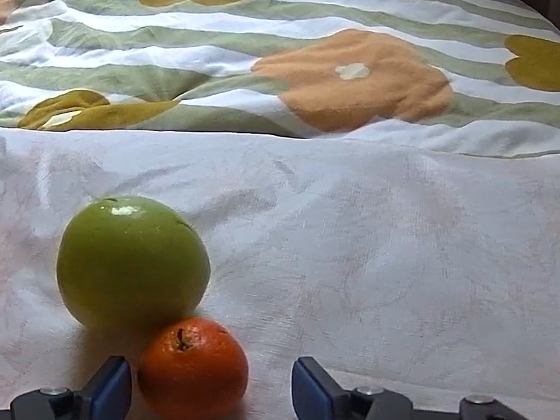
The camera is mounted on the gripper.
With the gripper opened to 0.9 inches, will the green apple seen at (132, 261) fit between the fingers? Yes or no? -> no
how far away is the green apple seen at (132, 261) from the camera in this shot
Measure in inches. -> 6.5
